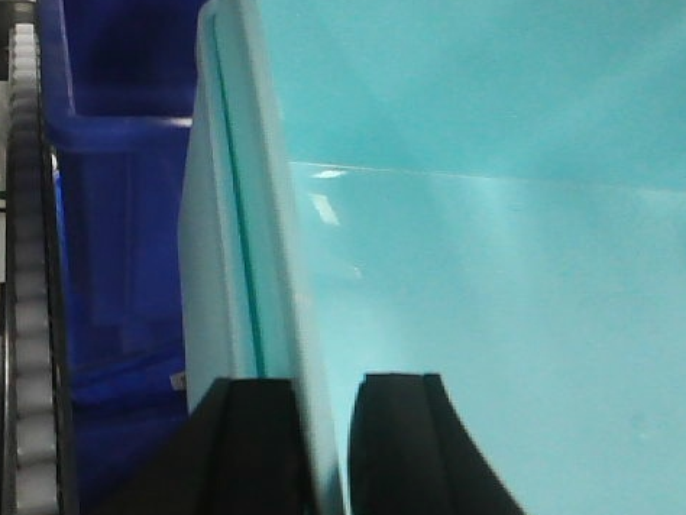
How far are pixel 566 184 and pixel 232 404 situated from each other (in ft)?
0.776

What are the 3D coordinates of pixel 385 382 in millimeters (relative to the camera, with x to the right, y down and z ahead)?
(6, 19, 109)

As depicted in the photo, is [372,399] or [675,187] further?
[675,187]

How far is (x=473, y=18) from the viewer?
0.814 ft

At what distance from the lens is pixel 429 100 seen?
0.265m

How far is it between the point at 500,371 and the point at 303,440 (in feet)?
0.542

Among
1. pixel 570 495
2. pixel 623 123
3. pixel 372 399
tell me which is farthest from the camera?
pixel 623 123

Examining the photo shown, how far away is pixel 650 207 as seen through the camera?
32.4 cm

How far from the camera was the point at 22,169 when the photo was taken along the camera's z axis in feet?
1.964

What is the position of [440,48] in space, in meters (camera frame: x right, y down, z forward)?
(0.035, -0.075, 0.254)

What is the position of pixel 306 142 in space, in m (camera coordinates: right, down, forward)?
(-0.014, -0.043, 0.262)

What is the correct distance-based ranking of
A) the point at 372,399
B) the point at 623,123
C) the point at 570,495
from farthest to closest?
the point at 623,123, the point at 570,495, the point at 372,399

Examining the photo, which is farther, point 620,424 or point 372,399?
point 620,424

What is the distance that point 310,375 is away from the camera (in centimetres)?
11.9

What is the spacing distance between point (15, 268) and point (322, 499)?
45.6 cm

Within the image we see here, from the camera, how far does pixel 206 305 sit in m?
0.202

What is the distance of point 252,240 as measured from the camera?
15.2cm

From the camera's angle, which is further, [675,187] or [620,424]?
[675,187]

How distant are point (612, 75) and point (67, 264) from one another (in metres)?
0.365

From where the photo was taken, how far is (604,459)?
25.6 cm

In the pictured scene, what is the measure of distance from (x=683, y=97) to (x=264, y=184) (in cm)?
22.7

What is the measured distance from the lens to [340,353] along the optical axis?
0.256 m

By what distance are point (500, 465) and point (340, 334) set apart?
70 mm
